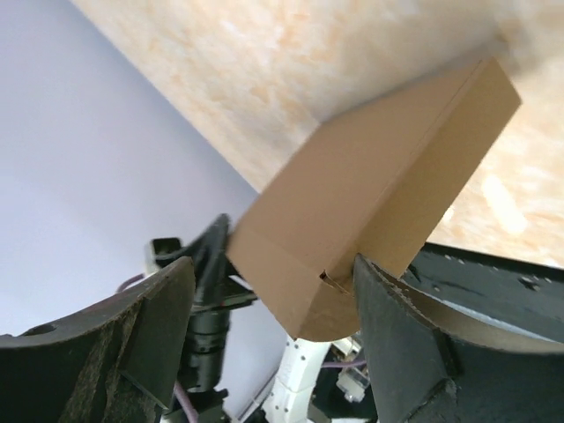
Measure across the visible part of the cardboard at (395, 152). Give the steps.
Physical span ~ 15.7 cm
Opposite edges: (271, 310), (463, 67)
Apparent span = sqrt((463 - 271)**2 + (310 - 67)**2) = 310 px
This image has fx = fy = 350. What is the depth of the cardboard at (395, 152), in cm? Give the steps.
Depth = focal length * physical span / apparent span = 350 * 15.7 / 310 = 17.7 cm
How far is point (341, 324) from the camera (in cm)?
15.0
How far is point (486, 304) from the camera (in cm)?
41.1
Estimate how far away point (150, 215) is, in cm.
70.6
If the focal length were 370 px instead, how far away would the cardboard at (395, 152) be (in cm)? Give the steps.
Depth = focal length * physical span / apparent span = 370 * 15.7 / 310 = 18.7 cm
